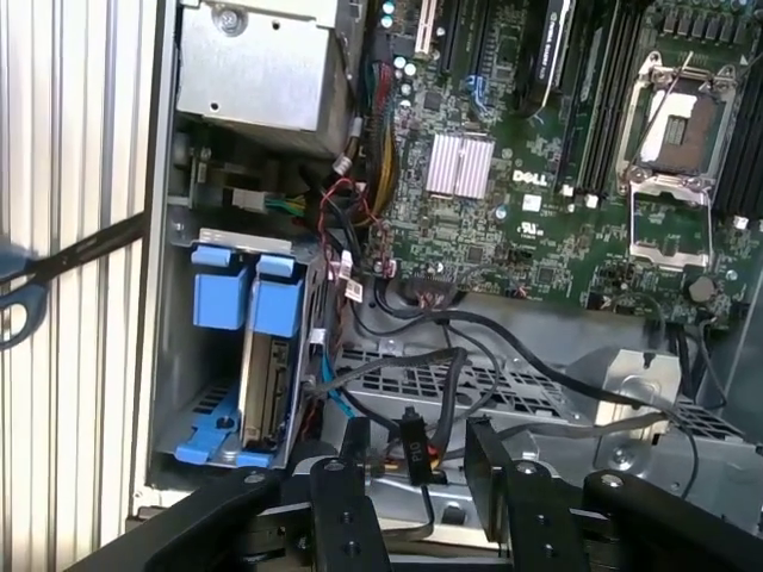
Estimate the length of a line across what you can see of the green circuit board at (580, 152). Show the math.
Physical span: about 19.5 cm
Endpoints: (555, 302), (601, 33)
Apparent span = sqrt((601 - 555)^2 + (302 - 33)^2) = 273 px
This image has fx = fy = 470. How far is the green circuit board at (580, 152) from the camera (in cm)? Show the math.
Depth = focal length * physical span / apparent span = 470 * 19.5 / 273 = 33.6 cm
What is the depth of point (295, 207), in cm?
29.5
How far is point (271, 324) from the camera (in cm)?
23.3
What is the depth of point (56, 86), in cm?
35.7
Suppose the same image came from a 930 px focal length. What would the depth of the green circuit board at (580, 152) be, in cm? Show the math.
Depth = focal length * physical span / apparent span = 930 * 19.5 / 273 = 66.4 cm
